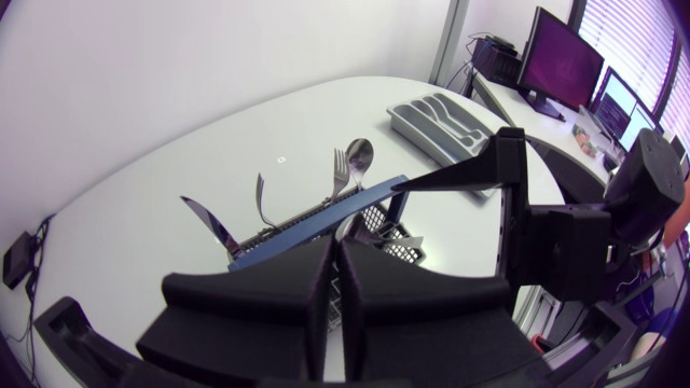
1. Using depth, how far is the knife at (210, 225) from the fork at (340, 170)?
A) 0.341 meters
B) 0.102 meters
C) 0.186 meters
D) 0.624 meters
C)
2. Find out if the blue handle at (317, 224) is farther than 0.14 meters from the camera
A) No
B) Yes
B)
3. Estimate the real-world distance between the organizer at (442, 116) and the spot at pixel (326, 73).
A) 0.143 meters
B) 0.444 meters
C) 0.252 meters
B)
4. how far away is the knife at (210, 225) from the camera in this shot
A) 0.557 meters
B) 0.260 meters
B)
5. How far does the organizer at (442, 116) lie from the point of view of this shot?
A) 0.726 meters
B) 0.391 meters
A)
6. Which of the spot at pixel (326, 73) and the fork at (340, 170) is the camera farther from?
A) the spot at pixel (326, 73)
B) the fork at (340, 170)
A)
